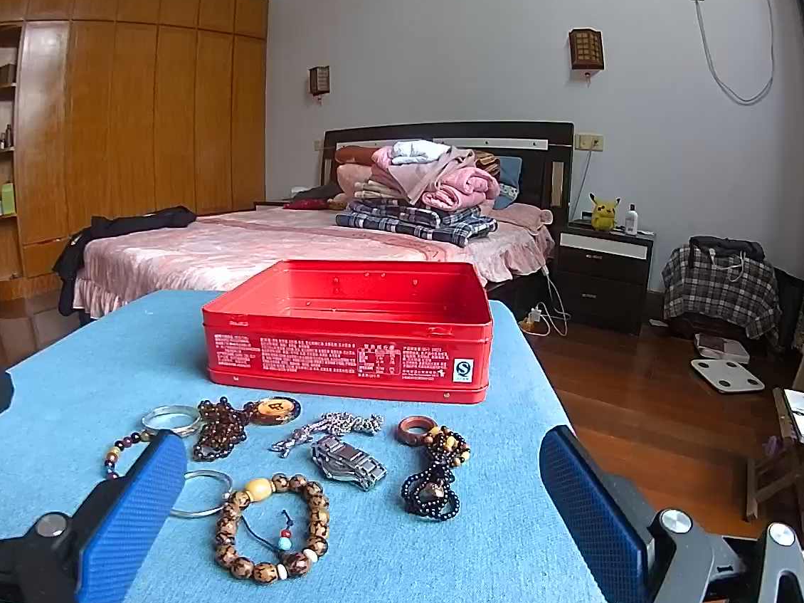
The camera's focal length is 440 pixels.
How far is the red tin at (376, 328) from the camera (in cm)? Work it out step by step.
True span ≈ 24.0 cm
Edge pixels: (203, 320), (493, 335)
Span in the image = √((493 − 203)² + (335 − 320)²) = 290 px
Distance = focal length × true span ÷ span in the image = 440 × 24.0 ÷ 290 = 36.4 cm
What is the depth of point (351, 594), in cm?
17.0
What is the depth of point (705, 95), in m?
1.59
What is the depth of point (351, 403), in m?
0.35
